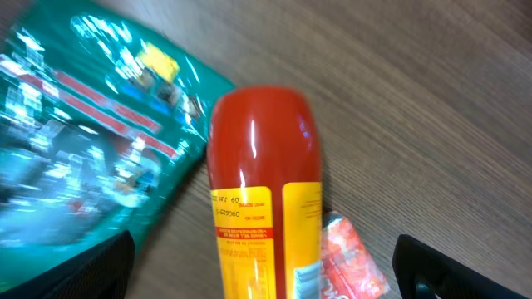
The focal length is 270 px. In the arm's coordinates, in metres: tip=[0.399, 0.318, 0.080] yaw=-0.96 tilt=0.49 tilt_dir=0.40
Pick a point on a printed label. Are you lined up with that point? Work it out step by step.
Printed label: at (241, 203)
Going straight down, the gripper lands at: (256, 229)
Gap right in the image ≈ -0.006 m
Gap up in the image ≈ 0.012 m
Image right, in the arm's axes = (cos(yaw), sin(yaw)) = (cos(-0.96), sin(-0.96)) = (0.574, -0.819)
Image up, in the arm's axes = (-sin(yaw), cos(yaw)) = (0.819, 0.574)
Move = gap right × image right + gap up × image up = -0.006 × (0.574, -0.819) + 0.012 × (0.819, 0.574) = (0.006, 0.012) m
New position = tip + move = (0.399, 0.318) + (0.006, 0.012) = (0.405, 0.330) m
Distance to move = √(0.006² + 0.012²) = 0.013 m
Lined up (within 0.02 m)? 0.013 < 0.02, so yes
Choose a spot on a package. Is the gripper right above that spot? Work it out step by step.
Package: at (110, 95)
Going straight down, the gripper lands at: (256, 229)
Gap right in the image ≈ -0.086 m
Gap up in the image ≈ 0.070 m
Image right, in the arm's axes = (cos(yaw), sin(yaw)) = (cos(-0.96), sin(-0.96)) = (0.574, -0.819)
Image up, in the arm's axes = (-sin(yaw), cos(yaw)) = (0.819, 0.574)
Move = gap right × image right + gap up × image up = -0.086 × (0.574, -0.819) + 0.070 × (0.819, 0.574) = (0.008, 0.111) m
New position = tip + move = (0.399, 0.318) + (0.008, 0.111) = (0.407, 0.429) m
Distance to move = √(0.008² + 0.111²) = 0.111 m
Lined up (within 0.02 m)? 0.111 ≥ 0.02, so no
